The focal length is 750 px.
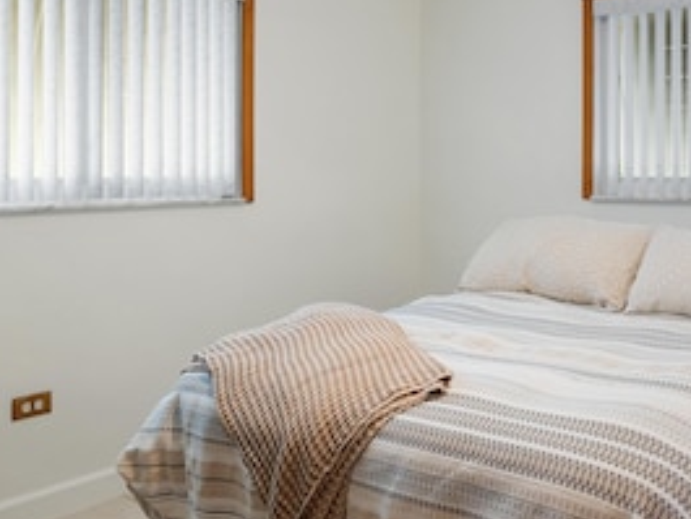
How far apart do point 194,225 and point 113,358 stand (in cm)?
60

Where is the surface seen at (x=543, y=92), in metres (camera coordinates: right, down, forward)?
(1.00, -0.84, 3.60)

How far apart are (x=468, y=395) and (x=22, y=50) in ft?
7.06

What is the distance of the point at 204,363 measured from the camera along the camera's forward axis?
2035mm

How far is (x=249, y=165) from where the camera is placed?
3.59 m

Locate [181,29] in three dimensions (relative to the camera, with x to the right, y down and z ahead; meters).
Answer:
(-0.66, -0.98, 3.35)

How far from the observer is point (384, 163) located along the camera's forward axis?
413 cm

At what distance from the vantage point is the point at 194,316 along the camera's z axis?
138 inches

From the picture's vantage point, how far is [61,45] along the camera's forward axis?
3.06 meters

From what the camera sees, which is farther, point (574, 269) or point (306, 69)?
point (306, 69)

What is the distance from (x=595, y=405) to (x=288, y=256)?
2.37 meters

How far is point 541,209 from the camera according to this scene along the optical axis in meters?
3.67

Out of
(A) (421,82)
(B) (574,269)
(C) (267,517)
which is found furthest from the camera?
(A) (421,82)

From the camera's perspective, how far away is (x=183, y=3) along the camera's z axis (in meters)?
3.35

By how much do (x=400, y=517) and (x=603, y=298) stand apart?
1.44m

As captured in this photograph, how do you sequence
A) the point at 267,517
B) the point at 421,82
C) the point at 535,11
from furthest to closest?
the point at 421,82 → the point at 535,11 → the point at 267,517

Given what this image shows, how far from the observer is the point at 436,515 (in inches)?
59.3

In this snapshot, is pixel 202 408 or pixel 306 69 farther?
pixel 306 69

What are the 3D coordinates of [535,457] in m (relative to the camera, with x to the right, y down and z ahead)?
(0.37, 0.37, 1.42)

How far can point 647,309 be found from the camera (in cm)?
251

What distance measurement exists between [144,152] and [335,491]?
2051 millimetres

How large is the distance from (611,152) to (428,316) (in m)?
1.37

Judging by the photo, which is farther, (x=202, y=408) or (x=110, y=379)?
(x=110, y=379)
